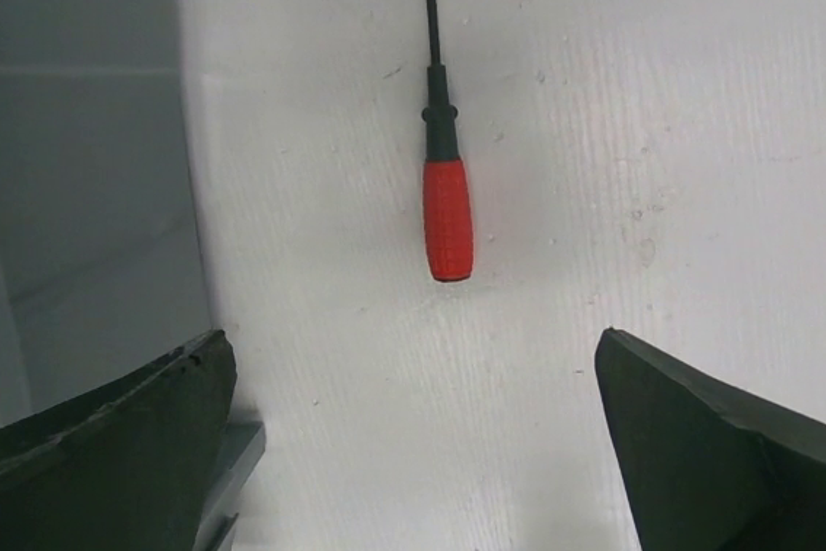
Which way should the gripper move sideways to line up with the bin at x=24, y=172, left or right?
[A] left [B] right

A

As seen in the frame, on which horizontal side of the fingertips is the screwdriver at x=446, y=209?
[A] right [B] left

A

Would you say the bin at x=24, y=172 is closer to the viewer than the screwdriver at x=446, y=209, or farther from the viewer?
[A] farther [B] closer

B

